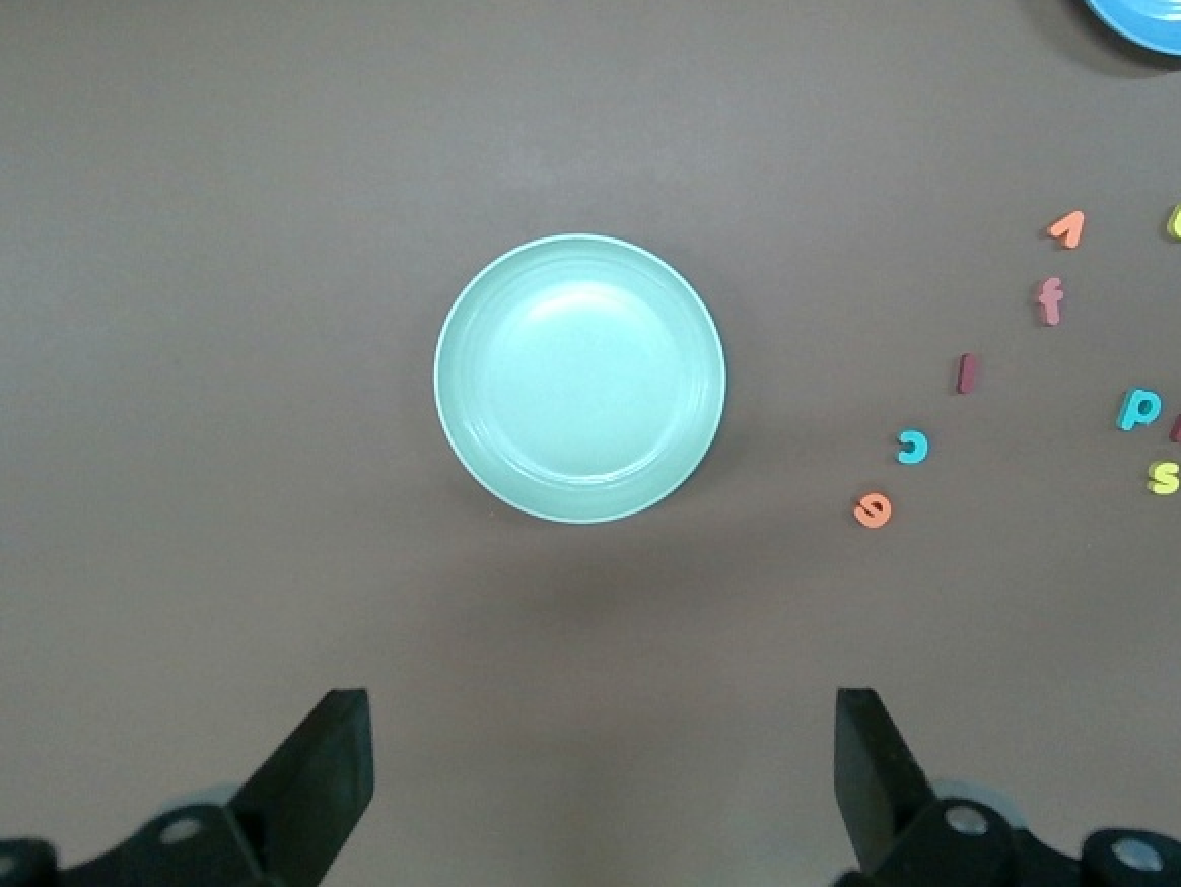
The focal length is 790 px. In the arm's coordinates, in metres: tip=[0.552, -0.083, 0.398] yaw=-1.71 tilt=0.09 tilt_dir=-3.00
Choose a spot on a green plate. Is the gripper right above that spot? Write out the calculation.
Green plate: at (579, 364)
Going straight down, the gripper lands at: (626, 398)
Offset right in the image ≈ -0.032 m
Offset up in the image ≈ 0.025 m
Image right, in the arm's axes = (cos(yaw), sin(yaw)) = (cos(-1.71), sin(-1.71)) = (-0.139, -0.990)
Image up, in the arm's axes = (-sin(yaw), cos(yaw)) = (0.990, -0.139)
Move = offset right · image right + offset up · image up = -0.032 · (-0.139, -0.990) + 0.025 · (0.990, -0.139) = (0.029, 0.028) m
Target = tip + move = (0.552, -0.083) + (0.029, 0.028) = (0.581, -0.055) m
Length of the move = √(0.029² + 0.028²) = 0.040 m
Lined up (within 0.02 m)? 0.040 ≥ 0.02, so no
